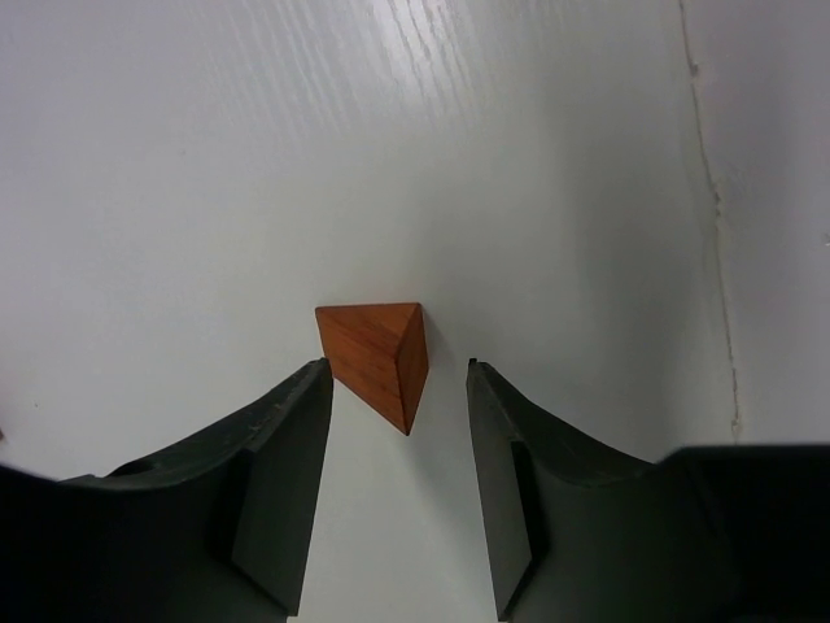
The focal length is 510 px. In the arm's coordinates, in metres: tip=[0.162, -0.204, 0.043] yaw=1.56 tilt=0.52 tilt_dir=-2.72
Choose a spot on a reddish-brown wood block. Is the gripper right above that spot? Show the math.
Reddish-brown wood block: pixel (372, 343)
Where the gripper would land: (406, 358)
Error right in the image ≈ -0.012 m
Error up in the image ≈ 0.002 m
Image right, in the arm's axes = (cos(yaw), sin(yaw)) = (cos(1.56), sin(1.56)) = (0.011, 1.000)
Image up, in the arm's axes = (-sin(yaw), cos(yaw)) = (-1.000, 0.011)
Move = error right × image right + error up × image up = -0.012 × (0.011, 1.000) + 0.002 × (-1.000, 0.011) = (-0.002, -0.012) m
New position = tip + move = (0.162, -0.204) + (-0.002, -0.012) = (0.160, -0.216) m
Distance to move = √((-0.002)² + (-0.012)²) = 0.012 m
Lined up (within 0.02 m)? 0.012 < 0.02, so yes
